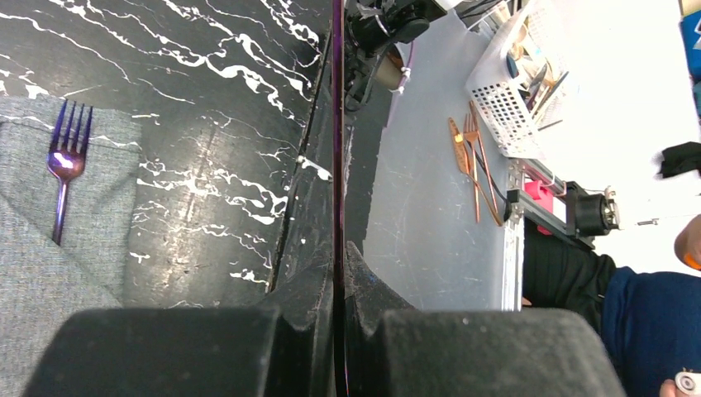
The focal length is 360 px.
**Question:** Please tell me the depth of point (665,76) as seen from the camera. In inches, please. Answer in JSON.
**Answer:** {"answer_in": 70.3}

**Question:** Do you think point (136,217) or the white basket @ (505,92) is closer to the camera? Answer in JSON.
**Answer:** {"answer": "point (136,217)"}

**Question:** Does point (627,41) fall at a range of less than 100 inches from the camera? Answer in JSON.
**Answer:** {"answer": true}

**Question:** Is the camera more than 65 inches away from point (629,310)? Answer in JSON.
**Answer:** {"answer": false}

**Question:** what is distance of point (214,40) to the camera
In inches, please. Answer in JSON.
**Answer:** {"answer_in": 15.3}

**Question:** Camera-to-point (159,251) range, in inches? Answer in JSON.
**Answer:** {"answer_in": 12.9}

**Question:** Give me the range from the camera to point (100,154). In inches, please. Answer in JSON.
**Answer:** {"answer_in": 11.4}

